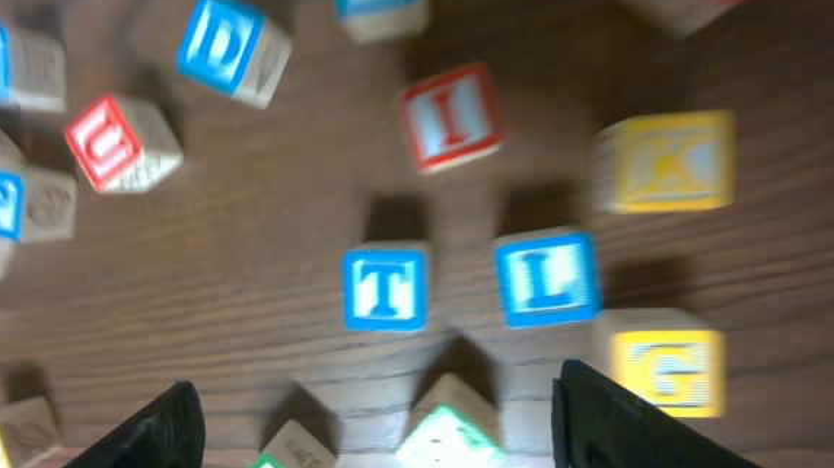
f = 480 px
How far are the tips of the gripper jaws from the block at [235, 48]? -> Roughly 5.8 in.
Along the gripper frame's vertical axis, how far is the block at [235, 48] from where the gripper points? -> Up 2.5 in.
